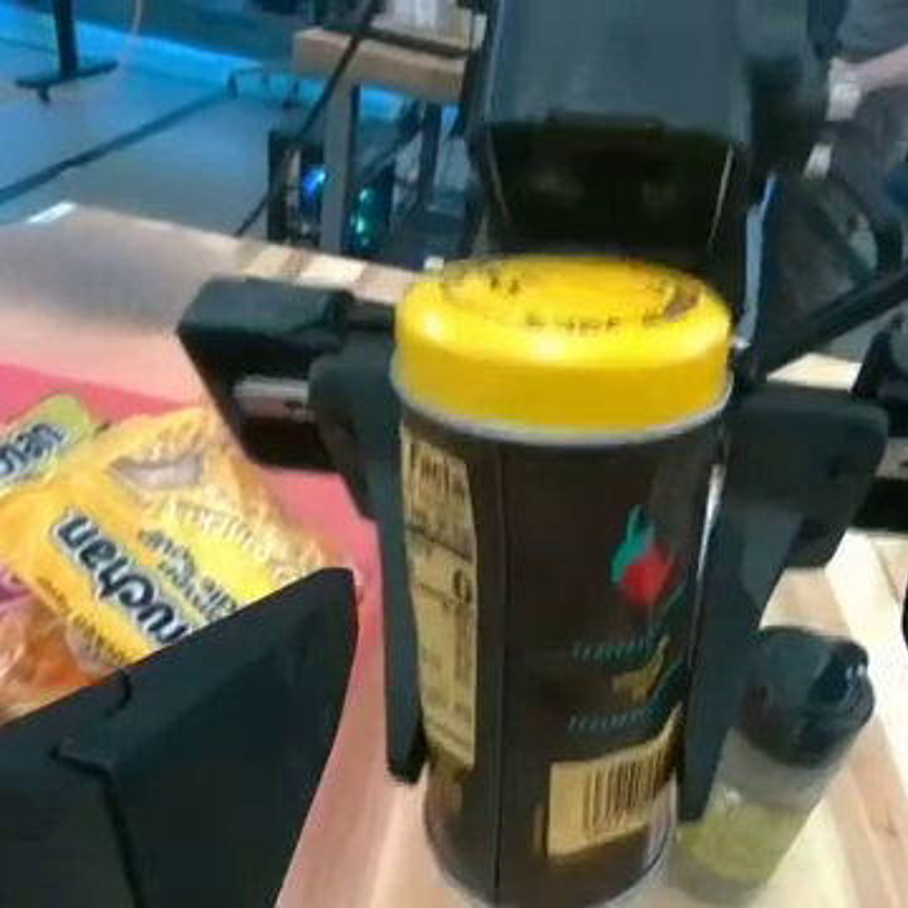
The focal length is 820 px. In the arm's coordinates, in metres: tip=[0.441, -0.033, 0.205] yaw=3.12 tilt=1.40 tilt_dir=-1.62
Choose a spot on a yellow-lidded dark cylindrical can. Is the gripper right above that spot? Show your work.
Yellow-lidded dark cylindrical can: pixel (561, 568)
Going straight down, the gripper lands at: (577, 826)
Gap right in the picture ≈ -0.012 m
Gap up in the picture ≈ 0.007 m
Picture right, in the arm's axes = (cos(yaw), sin(yaw)) = (cos(3.12), sin(3.12)) = (-1.000, 0.022)
Picture up, in the arm's axes = (-sin(yaw), cos(yaw)) = (-0.022, -1.000)
Move = gap right · picture right + gap up · picture up = -0.012 · (-1.000, 0.022) + 0.007 · (-0.022, -1.000) = (0.012, -0.007) m
New position = tip + move = (0.441, -0.033) + (0.012, -0.007) = (0.453, -0.040) m
Length of the move = √(0.012² + (-0.007)²) = 0.014 m
Lined up (within 0.02 m)? 0.014 < 0.02, so yes
